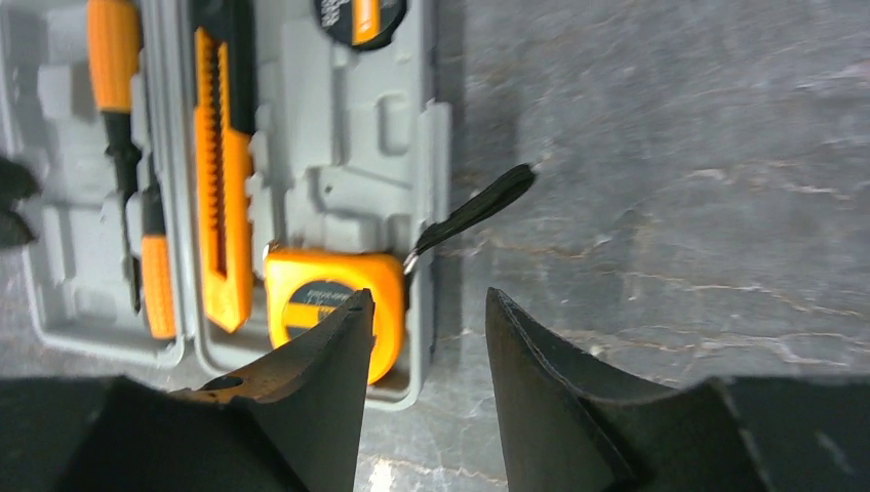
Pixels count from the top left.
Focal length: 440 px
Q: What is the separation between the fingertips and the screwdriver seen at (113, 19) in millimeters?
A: ~215mm
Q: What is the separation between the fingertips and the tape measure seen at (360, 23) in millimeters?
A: ~113mm
